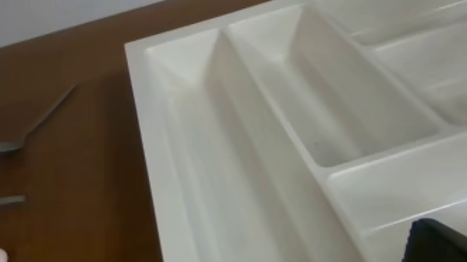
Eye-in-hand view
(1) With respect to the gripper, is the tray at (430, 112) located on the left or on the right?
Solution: right
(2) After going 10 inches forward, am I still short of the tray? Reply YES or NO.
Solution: NO
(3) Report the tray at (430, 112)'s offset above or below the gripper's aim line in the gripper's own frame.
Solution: down by 2.5 inches
